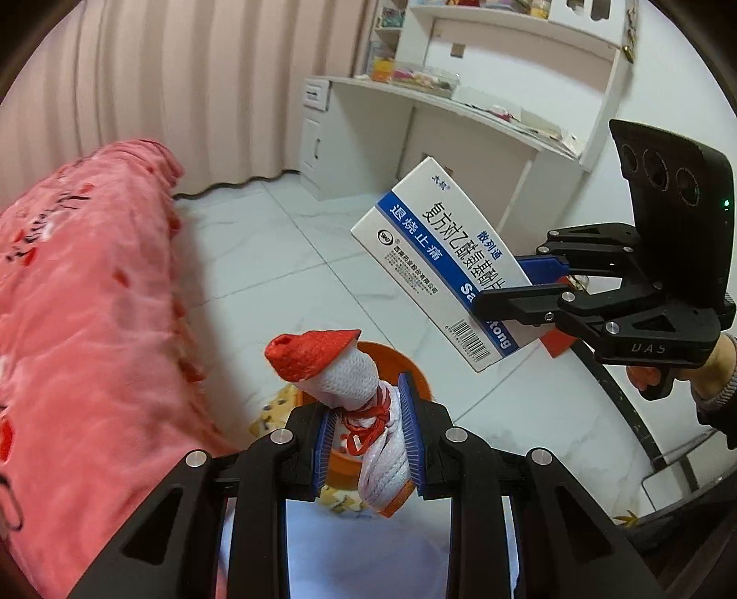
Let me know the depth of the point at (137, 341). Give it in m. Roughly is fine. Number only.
0.24
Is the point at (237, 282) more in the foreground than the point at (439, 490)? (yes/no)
No
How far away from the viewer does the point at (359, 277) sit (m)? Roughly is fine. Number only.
1.14
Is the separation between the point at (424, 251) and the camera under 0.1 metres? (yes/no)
No
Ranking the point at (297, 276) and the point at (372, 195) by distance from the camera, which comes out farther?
point at (372, 195)
